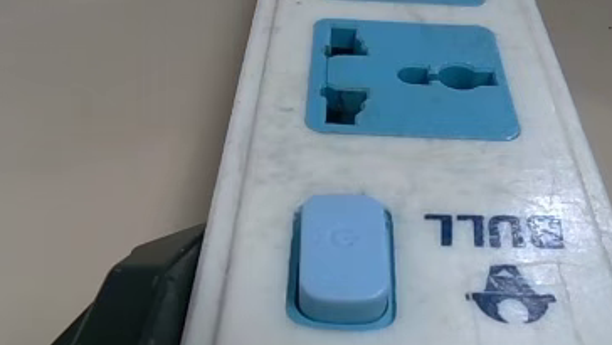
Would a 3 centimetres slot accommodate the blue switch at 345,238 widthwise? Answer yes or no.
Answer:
Yes
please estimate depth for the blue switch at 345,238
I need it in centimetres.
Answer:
The camera sees the blue switch at 345,238 at a depth of 8.0 centimetres.
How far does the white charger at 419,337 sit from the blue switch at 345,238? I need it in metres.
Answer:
From the blue switch at 345,238 to the white charger at 419,337 it is 0.015 metres.
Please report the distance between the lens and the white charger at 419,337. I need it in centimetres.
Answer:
The z-distance from the camera to the white charger at 419,337 is 7.5 centimetres.
